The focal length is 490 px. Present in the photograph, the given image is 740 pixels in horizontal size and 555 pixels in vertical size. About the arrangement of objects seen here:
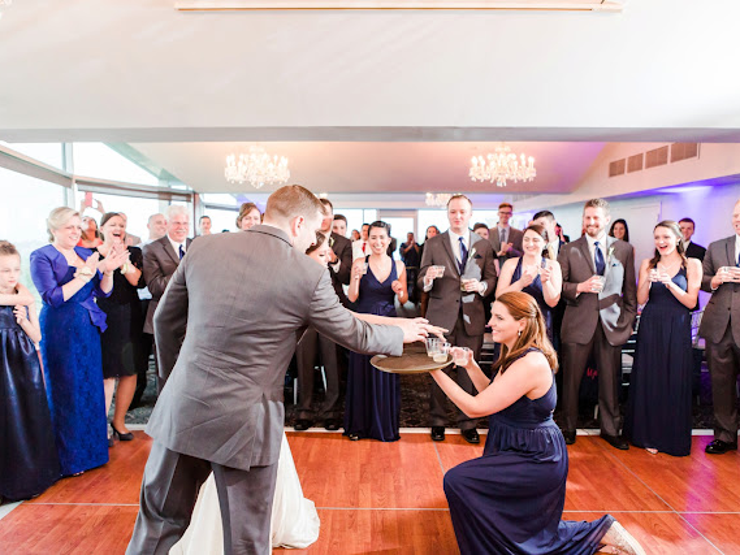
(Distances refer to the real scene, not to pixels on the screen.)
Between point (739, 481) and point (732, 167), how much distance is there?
5.26 metres

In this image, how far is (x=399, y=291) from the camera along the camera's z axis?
3.81 m

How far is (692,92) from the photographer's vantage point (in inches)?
155

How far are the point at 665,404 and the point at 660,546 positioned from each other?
140 centimetres

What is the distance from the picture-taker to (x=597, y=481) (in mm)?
3240

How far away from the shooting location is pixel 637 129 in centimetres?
411

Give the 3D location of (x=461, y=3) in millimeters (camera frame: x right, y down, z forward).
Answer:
(658, -1987, 3579)

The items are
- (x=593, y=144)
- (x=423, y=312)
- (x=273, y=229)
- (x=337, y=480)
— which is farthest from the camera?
(x=593, y=144)

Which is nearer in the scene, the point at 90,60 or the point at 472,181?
the point at 90,60

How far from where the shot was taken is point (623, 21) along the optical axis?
3644 mm

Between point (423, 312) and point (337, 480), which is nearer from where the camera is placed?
point (337, 480)

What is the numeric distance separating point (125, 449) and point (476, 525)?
2666 mm

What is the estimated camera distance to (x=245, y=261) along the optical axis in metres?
1.66

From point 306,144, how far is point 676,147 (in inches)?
258

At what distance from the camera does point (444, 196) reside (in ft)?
49.3

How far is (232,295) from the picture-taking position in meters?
1.64

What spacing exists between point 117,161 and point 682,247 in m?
7.93

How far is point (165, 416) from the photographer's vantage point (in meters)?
1.72

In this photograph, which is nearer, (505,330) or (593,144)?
(505,330)

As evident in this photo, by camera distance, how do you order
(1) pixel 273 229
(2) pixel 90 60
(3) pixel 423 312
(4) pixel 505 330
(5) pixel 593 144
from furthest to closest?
1. (5) pixel 593 144
2. (3) pixel 423 312
3. (2) pixel 90 60
4. (4) pixel 505 330
5. (1) pixel 273 229

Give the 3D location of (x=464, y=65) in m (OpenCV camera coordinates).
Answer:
(0.74, -1.66, 3.88)

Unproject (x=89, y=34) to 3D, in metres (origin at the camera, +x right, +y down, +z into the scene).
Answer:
(-2.09, -1.80, 3.61)

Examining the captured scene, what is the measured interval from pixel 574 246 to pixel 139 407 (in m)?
4.03
